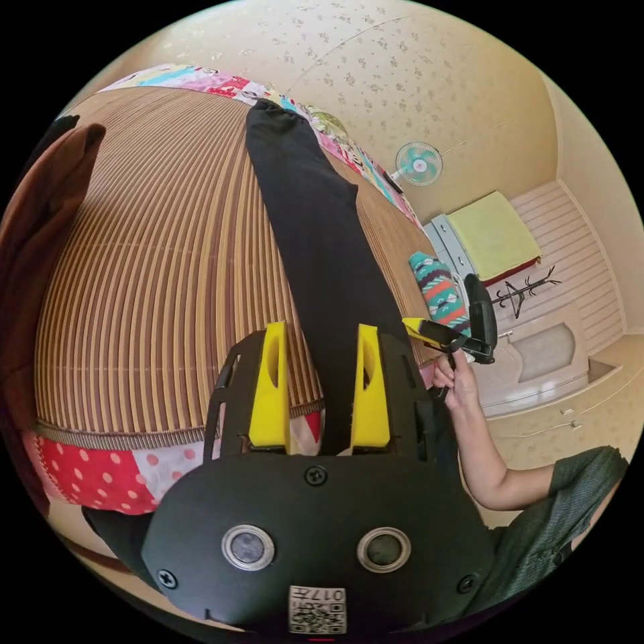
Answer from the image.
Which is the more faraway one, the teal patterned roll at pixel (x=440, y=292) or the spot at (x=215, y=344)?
The teal patterned roll at pixel (x=440, y=292).
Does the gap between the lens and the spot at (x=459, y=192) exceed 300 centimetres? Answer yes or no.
No.
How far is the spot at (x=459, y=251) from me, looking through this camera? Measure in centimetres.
178.3 centimetres.
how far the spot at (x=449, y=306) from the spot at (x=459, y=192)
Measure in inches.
84.9 inches.
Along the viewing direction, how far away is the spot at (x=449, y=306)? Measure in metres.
0.588 metres.
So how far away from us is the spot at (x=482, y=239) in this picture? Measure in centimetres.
165.7 centimetres.
